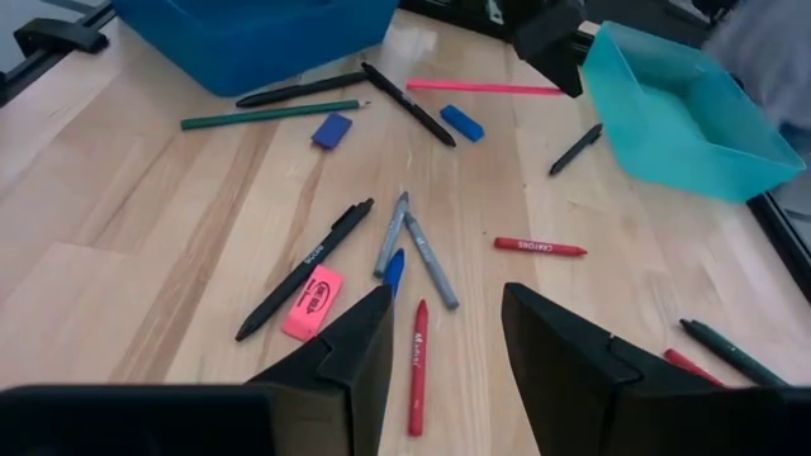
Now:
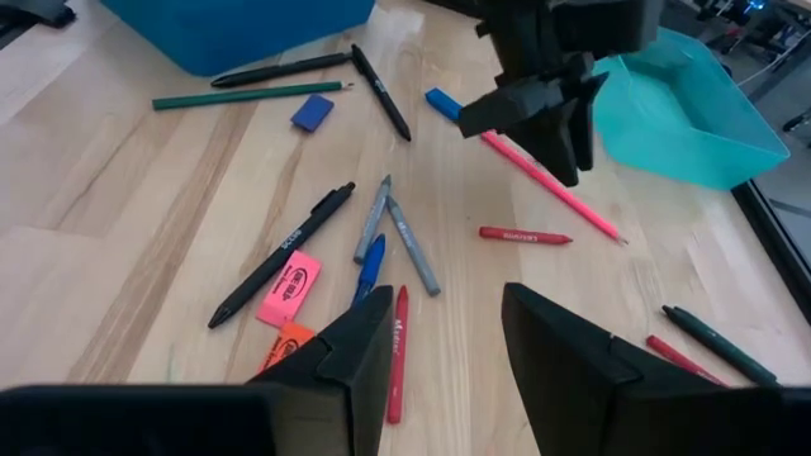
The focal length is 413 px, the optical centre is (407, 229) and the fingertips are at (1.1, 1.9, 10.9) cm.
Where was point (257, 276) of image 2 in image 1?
[282, 290]
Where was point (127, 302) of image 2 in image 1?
[159, 315]
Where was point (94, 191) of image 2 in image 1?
[127, 210]
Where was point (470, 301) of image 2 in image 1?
[488, 314]
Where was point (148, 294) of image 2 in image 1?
[179, 308]
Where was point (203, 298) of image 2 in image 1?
[230, 312]
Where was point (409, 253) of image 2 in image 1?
[428, 268]
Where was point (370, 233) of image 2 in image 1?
[389, 248]
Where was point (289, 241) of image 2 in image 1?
[312, 256]
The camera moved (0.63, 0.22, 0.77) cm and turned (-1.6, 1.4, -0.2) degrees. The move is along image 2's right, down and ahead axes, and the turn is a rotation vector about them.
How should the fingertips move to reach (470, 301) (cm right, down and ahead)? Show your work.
Same point in image 1: (488, 314)
Lens distortion: small
Without the rotation = (488, 314) rotated by (1.6, -1.4, 0.2) degrees = (477, 302)
Shift in x = 477 − 470 = 7 px, too small to triangulate
Depth by eye ≈ 29.2 cm
Right of the camera = (x − centre x) × depth ÷ focal length = (470 − 407) × 29.2 ÷ 413 = 4.5 cm
Down from the camera = (y − centre y) × depth ÷ focal length = (301 − 229) × 29.2 ÷ 413 = 5.1 cm
From the fingertips = (right, down, depth) − fingertips = (4.5, 5.1, 29.2) − (1.1, 1.9, 10.9) = (3.4, 3.2, 18.3) cm
Between the fingers? no
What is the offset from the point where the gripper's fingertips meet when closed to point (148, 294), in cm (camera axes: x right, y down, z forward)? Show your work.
Same point in image 1: (179, 308)
Lens distortion: small
Without the rotation = (179, 308) rotated by (1.6, -1.4, 0.2) degrees = (167, 296)
Shift in x = 167 − 148 = 19 px
Pixels from centre = 167 − 407 = -240 px
Depth = (focal length × move right − pixels from centre × move ahead) ÷ shift = (413 × 0.63 − (-240) × 0.77) ÷ 19 = (260.19 − (-184.8)) ÷ 19 = 444.99 ÷ 19 = 23.4 cm
Right of the camera = (x − centre x) × depth ÷ focal length = (148 − 407) × 23.4 ÷ 413 = -14.7 cm
Down from the camera = (y − centre y) × depth ÷ focal length = (294 − 229) × 23.4 ÷ 413 = 3.7 cm
From the fingertips = (right, down, depth) − fingertips = (-14.7, 3.7, 23.4) − (1.1, 1.9, 10.9) = (-15.8, 1.8, 12.5) cm
Between the fingers? no
